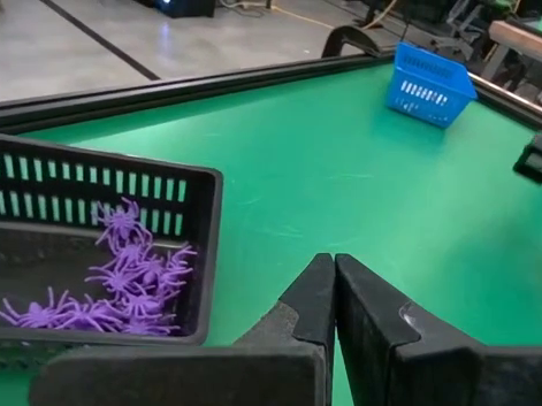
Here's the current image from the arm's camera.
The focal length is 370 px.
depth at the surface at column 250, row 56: 3099 millimeters.
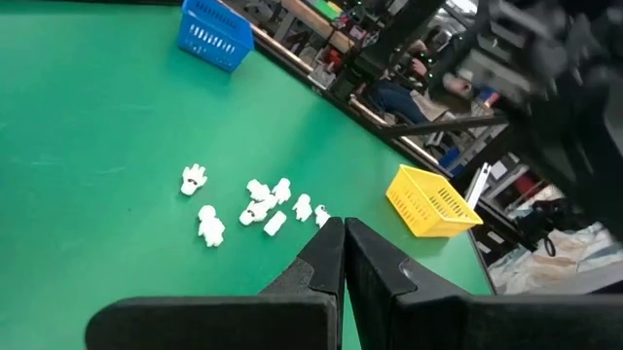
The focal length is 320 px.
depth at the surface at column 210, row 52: 501 millimeters.
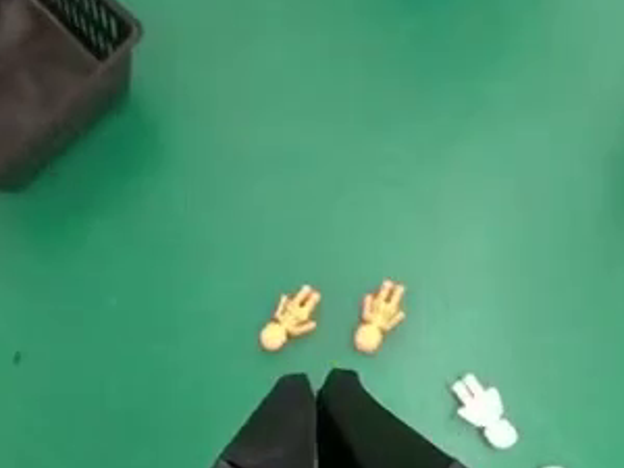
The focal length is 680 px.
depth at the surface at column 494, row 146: 357 millimeters.
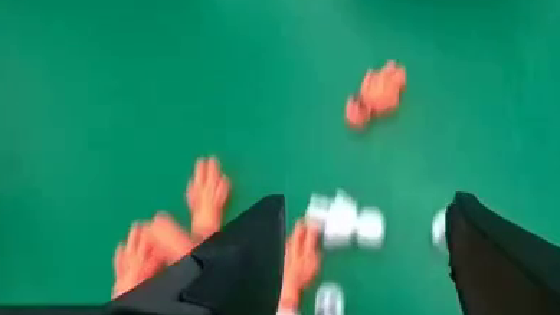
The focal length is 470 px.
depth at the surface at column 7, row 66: 310 millimeters.
